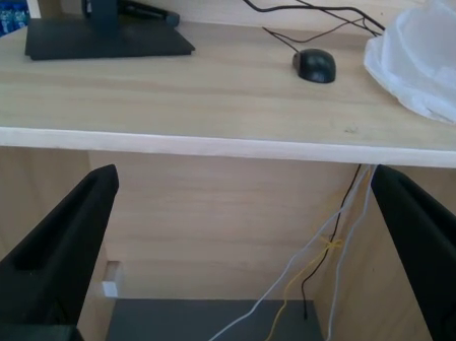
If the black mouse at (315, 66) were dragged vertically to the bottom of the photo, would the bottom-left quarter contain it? no
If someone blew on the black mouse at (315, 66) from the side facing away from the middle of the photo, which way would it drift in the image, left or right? left
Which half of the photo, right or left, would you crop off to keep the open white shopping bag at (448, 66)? left
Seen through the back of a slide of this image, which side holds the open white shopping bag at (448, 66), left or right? left
